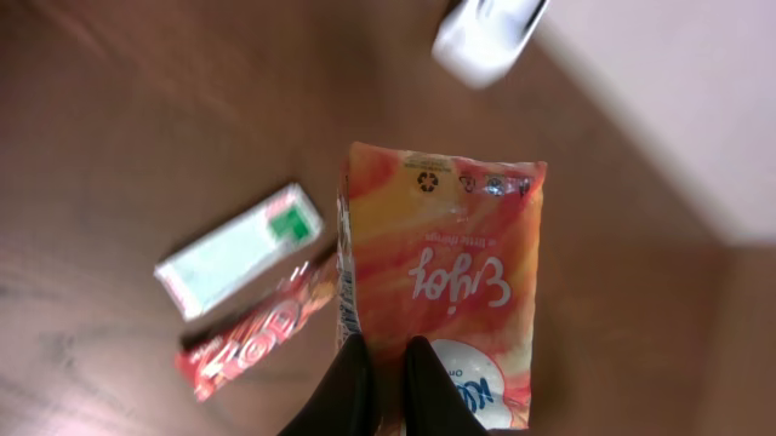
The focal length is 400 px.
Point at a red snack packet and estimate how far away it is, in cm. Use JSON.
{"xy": [211, 362], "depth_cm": 33.6}
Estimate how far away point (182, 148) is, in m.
0.341
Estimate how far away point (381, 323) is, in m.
0.092
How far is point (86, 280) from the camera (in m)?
0.308
